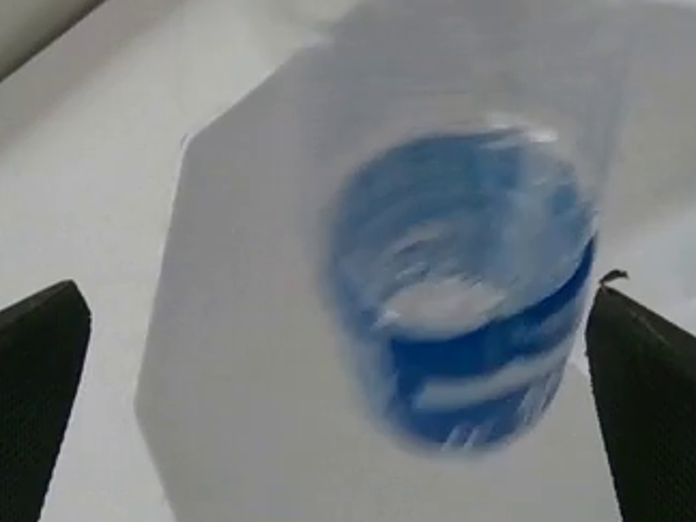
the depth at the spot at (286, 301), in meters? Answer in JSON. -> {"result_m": 0.306}
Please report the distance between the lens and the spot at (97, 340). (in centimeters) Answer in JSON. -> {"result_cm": 69.4}
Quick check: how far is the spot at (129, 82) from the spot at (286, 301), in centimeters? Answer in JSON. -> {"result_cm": 40.8}
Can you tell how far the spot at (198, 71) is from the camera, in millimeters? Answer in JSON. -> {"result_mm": 616}
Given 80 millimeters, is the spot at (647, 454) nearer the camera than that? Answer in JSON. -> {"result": false}
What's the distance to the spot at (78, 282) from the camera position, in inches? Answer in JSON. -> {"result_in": 27.6}
